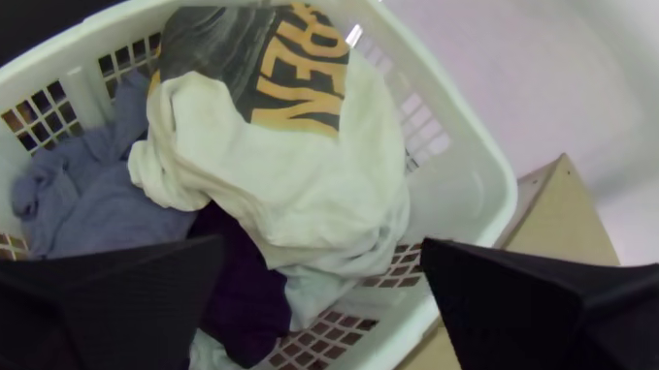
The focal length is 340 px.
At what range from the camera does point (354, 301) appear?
1.042 ft

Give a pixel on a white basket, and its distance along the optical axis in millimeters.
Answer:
(462, 194), 393 millimeters

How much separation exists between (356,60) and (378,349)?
0.28 metres

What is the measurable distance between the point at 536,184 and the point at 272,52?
36.1 cm

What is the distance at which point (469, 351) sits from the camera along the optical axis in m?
0.08

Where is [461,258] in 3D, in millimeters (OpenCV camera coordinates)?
(36, 20, 85)

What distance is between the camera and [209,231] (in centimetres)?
31.8

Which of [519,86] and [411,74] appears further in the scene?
[519,86]

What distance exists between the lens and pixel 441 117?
0.39 m

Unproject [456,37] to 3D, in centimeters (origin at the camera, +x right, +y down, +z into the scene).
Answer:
(21.8, -24.7, 49.8)

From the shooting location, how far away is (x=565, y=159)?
16.03 inches

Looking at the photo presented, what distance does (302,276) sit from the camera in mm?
321

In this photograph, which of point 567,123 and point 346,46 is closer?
point 346,46

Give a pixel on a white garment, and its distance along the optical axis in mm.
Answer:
[229, 156], 253 mm

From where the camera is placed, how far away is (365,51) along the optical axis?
416 millimetres

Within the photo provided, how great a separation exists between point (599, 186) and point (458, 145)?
1.000 ft

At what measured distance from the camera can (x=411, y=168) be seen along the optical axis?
0.45m

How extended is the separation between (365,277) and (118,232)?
24.6 centimetres

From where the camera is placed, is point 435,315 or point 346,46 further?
point 346,46
